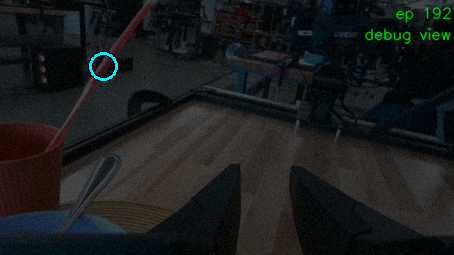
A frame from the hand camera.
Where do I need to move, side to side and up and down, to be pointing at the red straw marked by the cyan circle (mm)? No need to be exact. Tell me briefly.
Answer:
The move is 145 mm left and 26 mm up.
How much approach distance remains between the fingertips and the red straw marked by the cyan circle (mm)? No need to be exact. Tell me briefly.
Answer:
168 mm or so.
